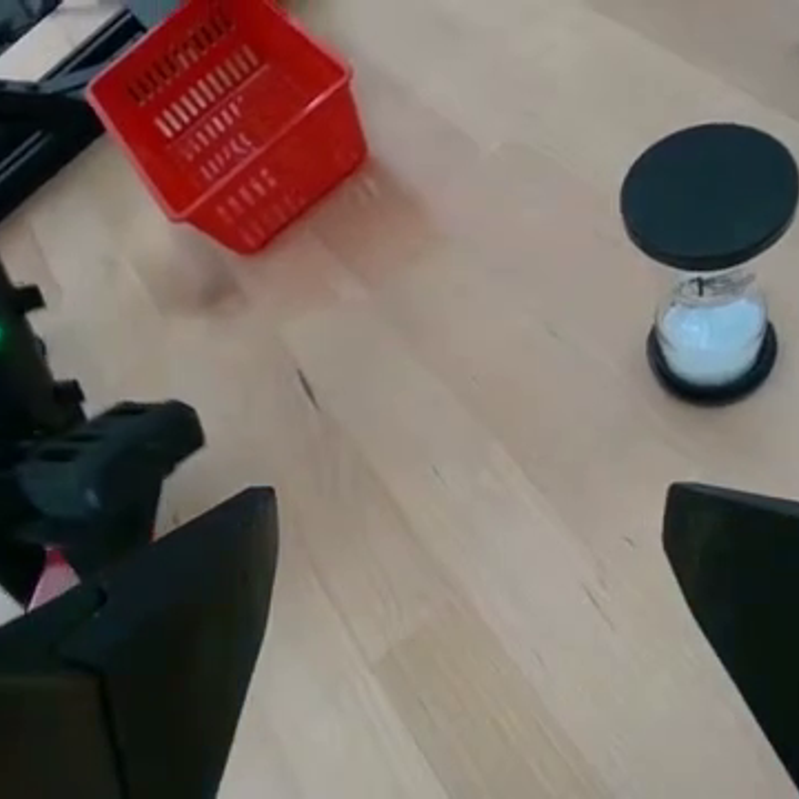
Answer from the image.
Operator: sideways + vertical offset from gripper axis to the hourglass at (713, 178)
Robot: Right by 7.2cm, then up by 4.3cm.
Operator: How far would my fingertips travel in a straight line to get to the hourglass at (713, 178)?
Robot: Approximately 13.9cm.
